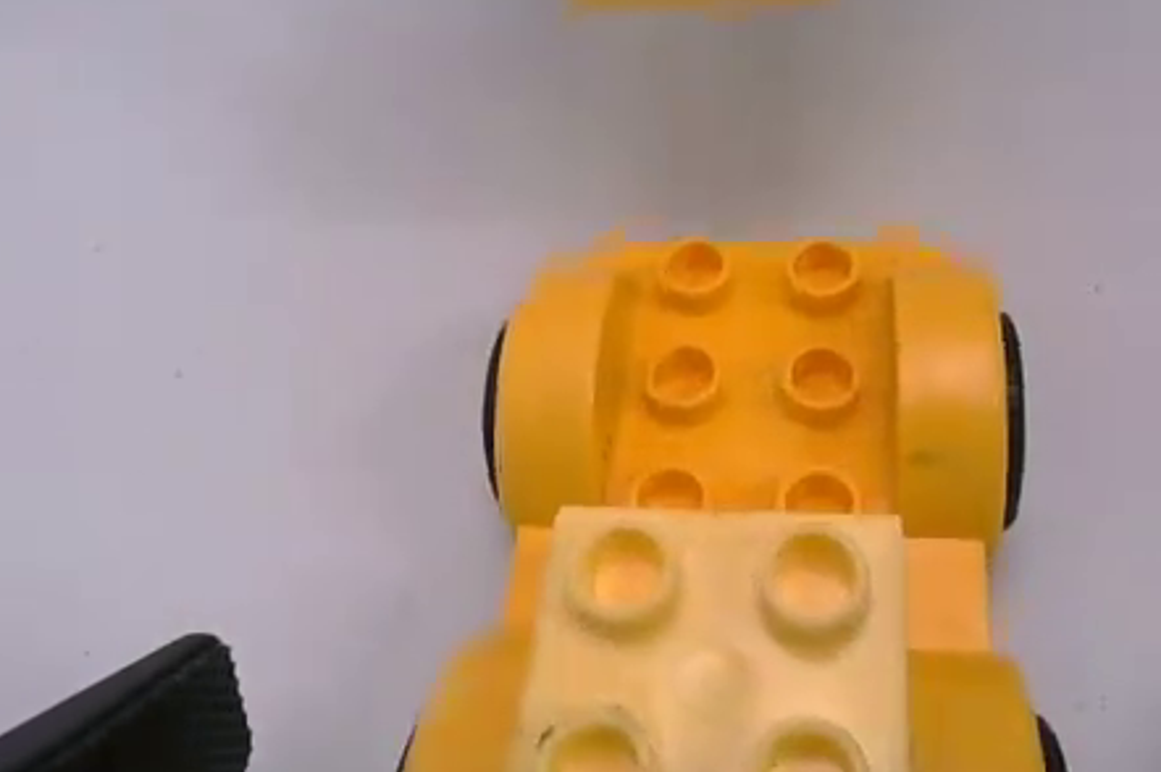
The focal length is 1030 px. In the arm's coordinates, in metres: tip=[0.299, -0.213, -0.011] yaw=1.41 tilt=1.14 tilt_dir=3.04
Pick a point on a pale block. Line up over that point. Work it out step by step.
Pale block: pixel (713, 752)
Spot straight below the gripper: (737, 686)
Gap right in the image ~ -0.001 m
Gap up in the image ~ -0.009 m
Image right, in the arm's axes = (cos(yaw), sin(yaw)) = (cos(1.41), sin(1.41)) = (0.160, 0.987)
Image up, in the arm's axes = (-sin(yaw), cos(yaw)) = (-0.987, 0.160)
Move = gap right * image right + gap up * image up = -0.001 * (0.160, 0.987) + (-0.009) * (-0.987, 0.160) = (0.009, -0.002) m
New position = tip + move = (0.299, -0.213) + (0.009, -0.002) = (0.308, -0.215) m
Distance to move = sqrt(0.009**2 + (-0.002)**2) = 0.009 m
Lined up already (within 0.02 m)? 0.009 < 0.02, so yes
